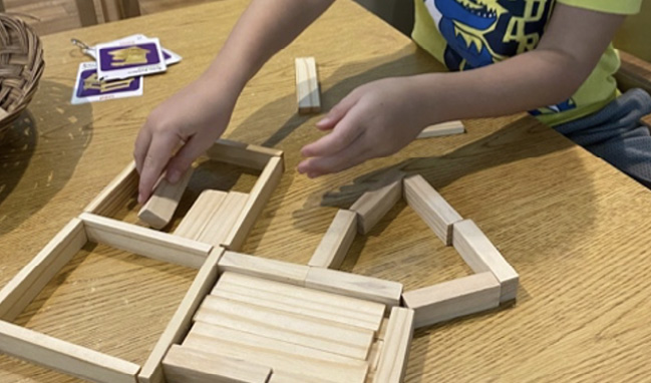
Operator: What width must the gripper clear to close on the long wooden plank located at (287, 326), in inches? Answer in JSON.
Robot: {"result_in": 0.8}
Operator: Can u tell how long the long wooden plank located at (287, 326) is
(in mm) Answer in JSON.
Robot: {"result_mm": 132}
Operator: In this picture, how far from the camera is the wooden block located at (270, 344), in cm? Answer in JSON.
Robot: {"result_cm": 74.6}
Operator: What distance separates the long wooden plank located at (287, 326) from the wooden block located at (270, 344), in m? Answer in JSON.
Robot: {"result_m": 0.021}
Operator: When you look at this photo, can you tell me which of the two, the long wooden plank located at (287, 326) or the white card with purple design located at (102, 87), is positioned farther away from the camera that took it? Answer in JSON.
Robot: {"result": "white card with purple design"}
